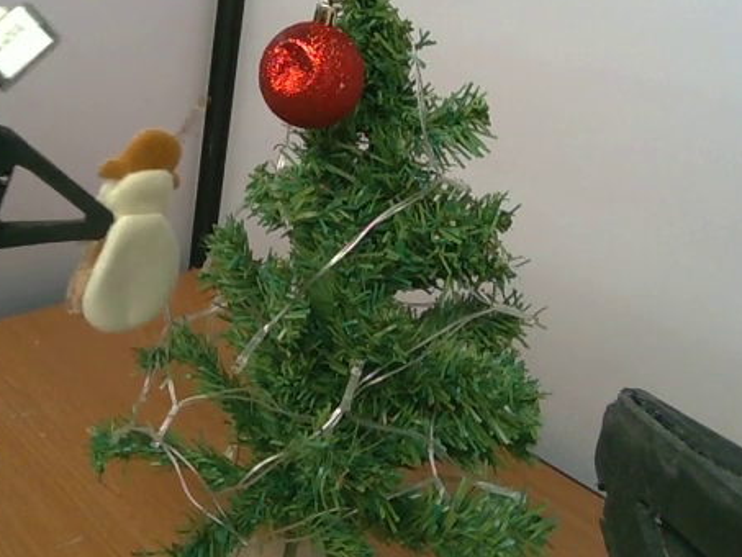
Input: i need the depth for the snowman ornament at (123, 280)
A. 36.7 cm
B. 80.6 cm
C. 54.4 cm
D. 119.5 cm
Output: A
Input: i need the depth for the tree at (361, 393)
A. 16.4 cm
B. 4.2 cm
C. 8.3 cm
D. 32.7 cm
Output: D
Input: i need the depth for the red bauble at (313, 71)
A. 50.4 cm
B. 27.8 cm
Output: B
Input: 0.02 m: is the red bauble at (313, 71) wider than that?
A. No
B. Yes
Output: B
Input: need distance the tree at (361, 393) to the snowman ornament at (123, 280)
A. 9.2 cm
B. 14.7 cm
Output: B
